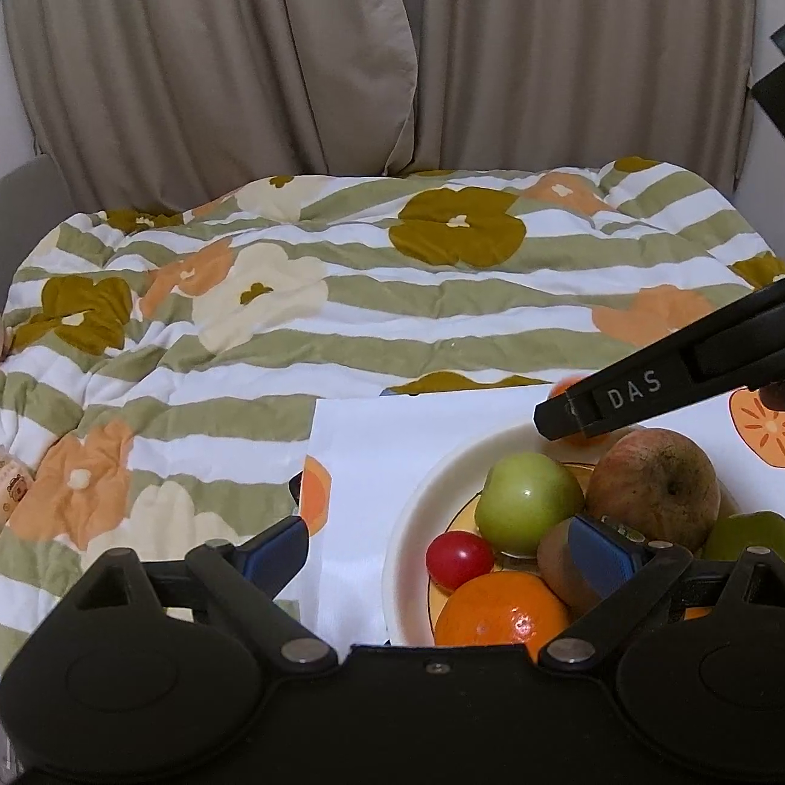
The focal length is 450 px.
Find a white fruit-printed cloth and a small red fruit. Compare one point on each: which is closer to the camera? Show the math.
White fruit-printed cloth: at (374, 435), depth ≈ 30.3 cm
Small red fruit: at (459, 559), depth ≈ 20.5 cm
Depths: 20.5 < 30.3
Answer: small red fruit
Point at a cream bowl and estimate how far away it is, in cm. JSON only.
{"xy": [410, 520], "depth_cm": 22.0}
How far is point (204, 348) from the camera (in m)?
0.657
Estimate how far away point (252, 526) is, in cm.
46.9
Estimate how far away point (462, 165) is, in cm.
109.9
